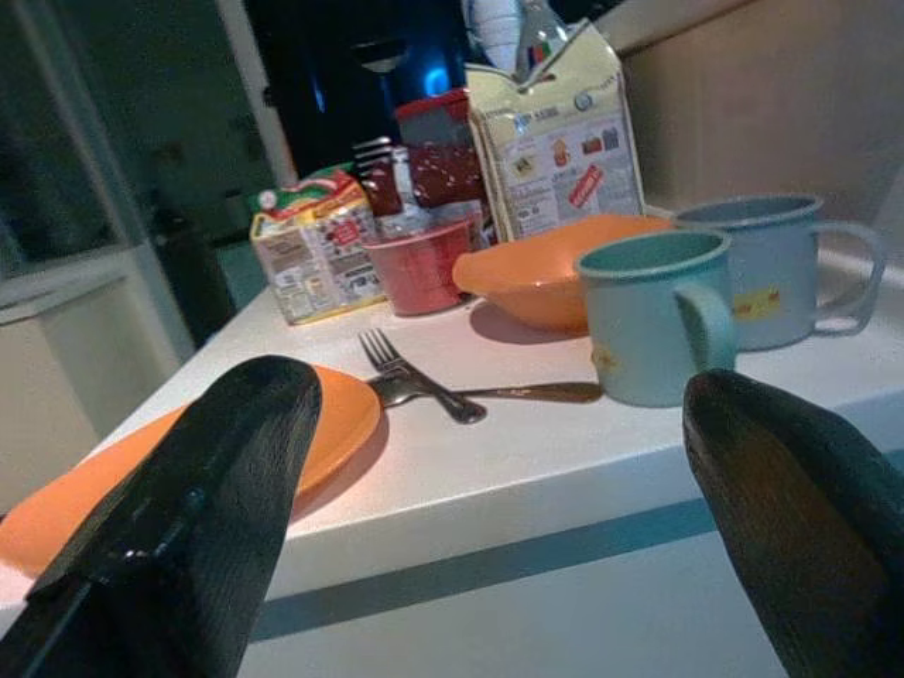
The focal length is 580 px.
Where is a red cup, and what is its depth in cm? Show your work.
Pixel: (413, 264)
Endpoints: (416, 235), (433, 310)
Size in pixels = √((433 - 416)² + (310 - 235)²) = 77 px
Physical size ≈ 7.8 cm
Distance = focal length × physical size / size in pixels = 580 × 7.8 / 77 = 58.8 cm
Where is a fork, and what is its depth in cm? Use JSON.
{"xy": [377, 346], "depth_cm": 49.4}
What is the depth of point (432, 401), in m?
0.382
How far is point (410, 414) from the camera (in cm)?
37.1
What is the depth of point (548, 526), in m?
0.287
